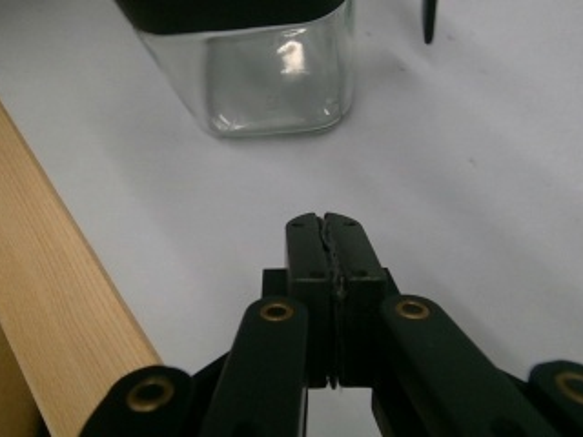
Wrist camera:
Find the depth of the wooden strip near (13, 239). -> around 7.4 in
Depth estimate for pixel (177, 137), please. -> around 7.5 in
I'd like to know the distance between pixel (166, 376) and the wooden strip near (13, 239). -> around 6.9 in
